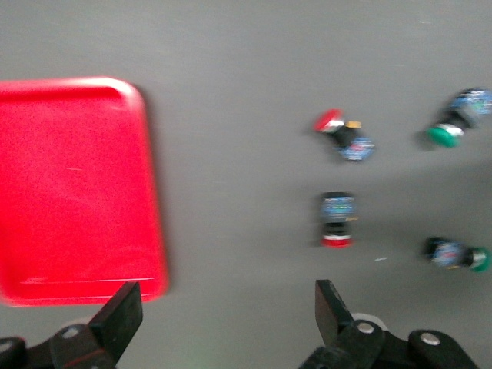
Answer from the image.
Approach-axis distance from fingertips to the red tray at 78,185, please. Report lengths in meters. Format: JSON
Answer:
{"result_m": 0.283}
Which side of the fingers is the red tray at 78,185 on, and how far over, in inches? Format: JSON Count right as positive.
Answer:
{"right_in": -9.6}
